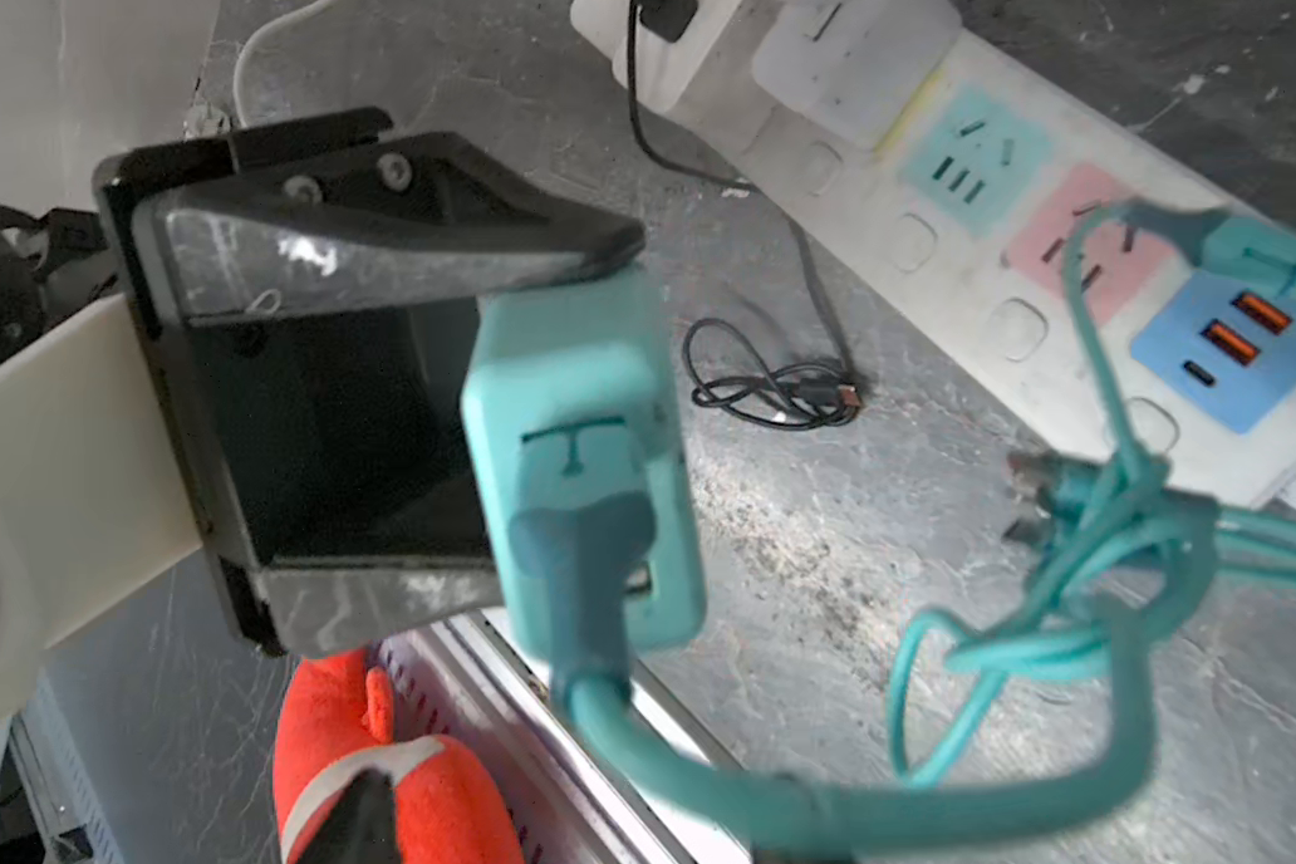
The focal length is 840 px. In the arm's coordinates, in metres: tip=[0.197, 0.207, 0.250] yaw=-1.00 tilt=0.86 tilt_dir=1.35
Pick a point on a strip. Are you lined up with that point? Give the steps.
Strip: pixel (1054, 266)
Where the gripper would land if it went straight down: (1020, 549)
Gap right in the picture: about 0.019 m
Gap up in the picture: about 0.083 m
Picture right, in the arm's axes = (cos(yaw), sin(yaw)) = (cos(-1.00), sin(-1.00)) = (0.540, -0.841)
Picture up, in the arm's axes = (-sin(yaw), cos(yaw)) = (0.841, 0.540)
Move = gap right * picture right + gap up * picture up = 0.019 * (0.540, -0.841) + 0.083 * (0.841, 0.540) = (0.080, 0.029) m
Target = tip + move = (0.197, 0.207) + (0.080, 0.029) = (0.277, 0.236) m
Length of the move = sqrt(0.080^2 + 0.029^2) = 0.085 m
Lined up (within 0.02 m)? 0.085 >= 0.02, so no
